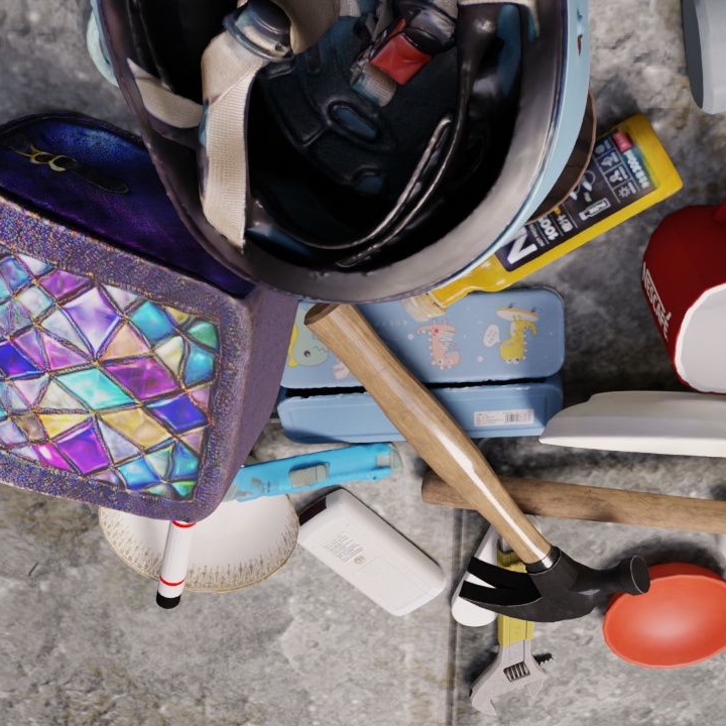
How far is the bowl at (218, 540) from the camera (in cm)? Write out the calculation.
Edge pixels: (105, 539), (298, 525)
True span ≈ 14.8 cm
Span in the image = √((298 − 105)² + (539 − 525)²) = 194 px
Focal length ≈ 930 px
Distance from the camera = focal length × true span / span in the image = 930 × 14.8 / 194 = 70.9 cm
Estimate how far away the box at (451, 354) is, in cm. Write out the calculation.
Edge pixels: (284, 372), (564, 359)
True span ≈ 19.8 cm
Span in the image = √((564 − 284)² + (372 − 359)²) = 280 px
Distance from the camera = focal length × true span / span in the image = 930 × 19.8 / 280 = 65.8 cm
